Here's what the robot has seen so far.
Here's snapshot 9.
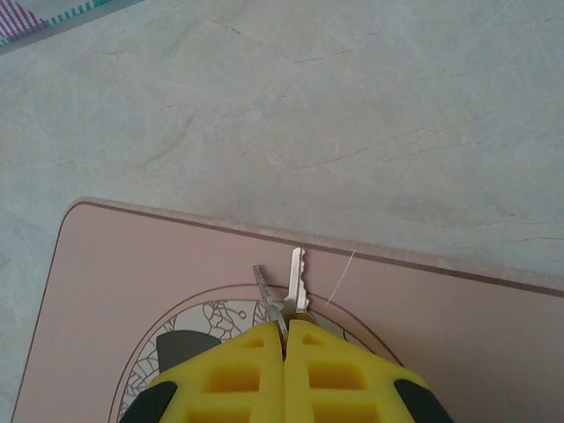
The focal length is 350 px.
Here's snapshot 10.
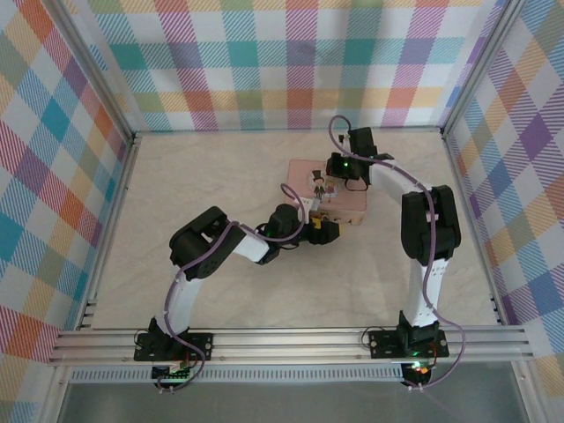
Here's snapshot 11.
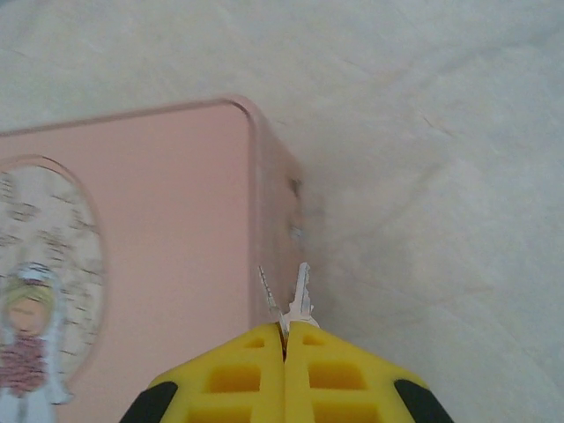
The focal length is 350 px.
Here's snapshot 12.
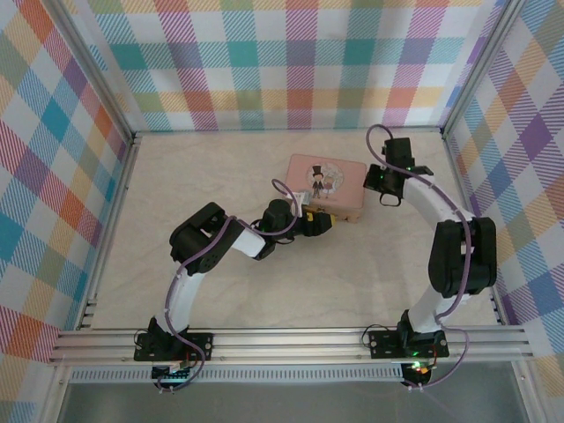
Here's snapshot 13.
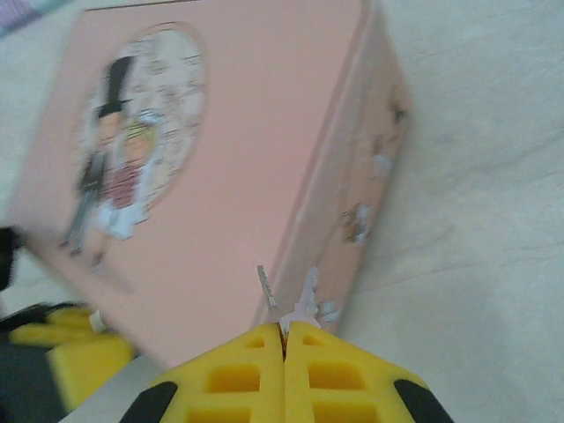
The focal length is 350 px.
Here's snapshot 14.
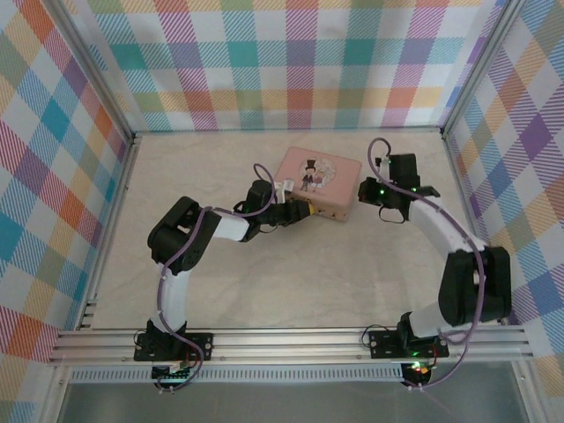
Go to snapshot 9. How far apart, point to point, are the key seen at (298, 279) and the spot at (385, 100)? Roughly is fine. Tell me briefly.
Looks like 12 cm.
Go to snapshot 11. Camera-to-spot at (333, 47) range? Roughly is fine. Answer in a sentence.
I'd estimate 22 cm.
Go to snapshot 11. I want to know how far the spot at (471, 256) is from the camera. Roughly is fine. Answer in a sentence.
That's 18 cm.
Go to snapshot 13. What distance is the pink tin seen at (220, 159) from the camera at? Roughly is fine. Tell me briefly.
Roughly 16 cm.
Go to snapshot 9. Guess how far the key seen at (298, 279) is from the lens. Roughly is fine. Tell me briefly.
About 11 cm.
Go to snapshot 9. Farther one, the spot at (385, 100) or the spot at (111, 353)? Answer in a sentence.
I think the spot at (385, 100).
